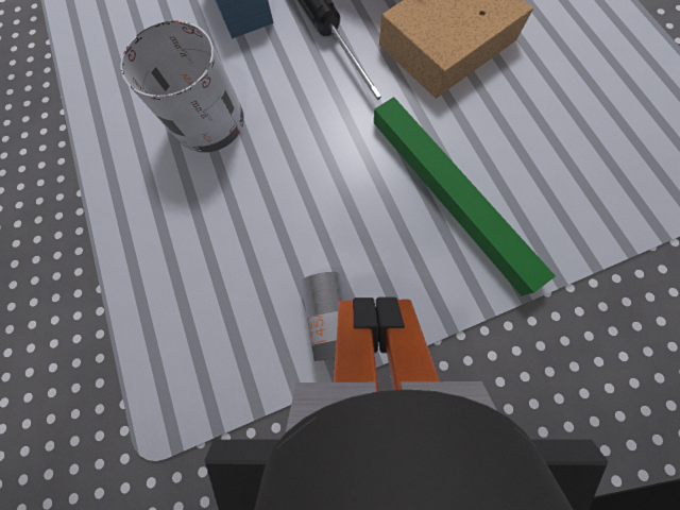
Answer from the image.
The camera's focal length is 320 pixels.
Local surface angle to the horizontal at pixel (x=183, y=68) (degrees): 89 degrees
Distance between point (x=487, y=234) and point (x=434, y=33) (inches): 6.1 inches
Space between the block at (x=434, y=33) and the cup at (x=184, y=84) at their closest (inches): 4.9 inches
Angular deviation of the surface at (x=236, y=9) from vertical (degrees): 0 degrees
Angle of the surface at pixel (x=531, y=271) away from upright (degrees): 90 degrees
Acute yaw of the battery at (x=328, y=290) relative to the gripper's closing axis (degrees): 80 degrees
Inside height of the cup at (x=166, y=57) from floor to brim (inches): 2.1 inches
